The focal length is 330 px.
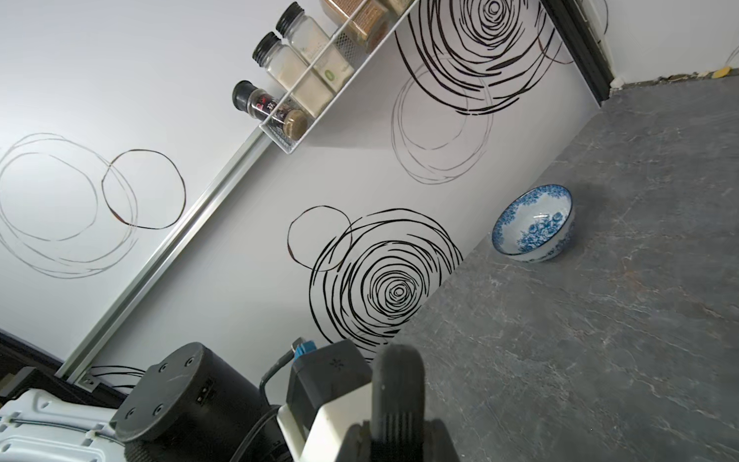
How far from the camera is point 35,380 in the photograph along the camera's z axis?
348 mm

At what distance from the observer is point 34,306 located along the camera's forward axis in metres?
0.577

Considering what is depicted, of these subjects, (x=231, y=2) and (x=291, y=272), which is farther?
(x=291, y=272)

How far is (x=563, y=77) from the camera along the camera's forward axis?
0.619 m

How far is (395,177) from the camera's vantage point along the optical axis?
619 mm

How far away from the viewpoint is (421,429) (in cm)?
7.9

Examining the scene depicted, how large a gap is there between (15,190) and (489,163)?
760 mm

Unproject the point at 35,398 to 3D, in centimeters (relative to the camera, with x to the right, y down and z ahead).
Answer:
(-28.2, 13.3, 29.8)

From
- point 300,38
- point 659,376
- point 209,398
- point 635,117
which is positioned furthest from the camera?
point 635,117

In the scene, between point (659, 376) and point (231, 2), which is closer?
point (659, 376)

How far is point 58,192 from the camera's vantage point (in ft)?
1.775

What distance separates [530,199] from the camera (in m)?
0.486

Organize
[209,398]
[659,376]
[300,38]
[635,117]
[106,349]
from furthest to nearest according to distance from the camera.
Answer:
[106,349] → [635,117] → [300,38] → [659,376] → [209,398]

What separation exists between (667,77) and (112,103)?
856 millimetres

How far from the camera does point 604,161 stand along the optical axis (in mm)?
487

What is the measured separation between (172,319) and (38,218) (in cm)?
23.5

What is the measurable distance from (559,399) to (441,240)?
0.376 m

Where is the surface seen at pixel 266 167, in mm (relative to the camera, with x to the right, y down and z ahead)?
(-170, -97, 578)

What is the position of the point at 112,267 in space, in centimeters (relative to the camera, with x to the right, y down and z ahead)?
(-42.0, 5.7, 58.0)

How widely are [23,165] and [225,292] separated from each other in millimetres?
320

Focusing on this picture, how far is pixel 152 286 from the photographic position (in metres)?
0.602

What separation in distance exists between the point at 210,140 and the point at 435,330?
18.00 inches

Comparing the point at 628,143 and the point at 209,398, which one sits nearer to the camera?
the point at 209,398
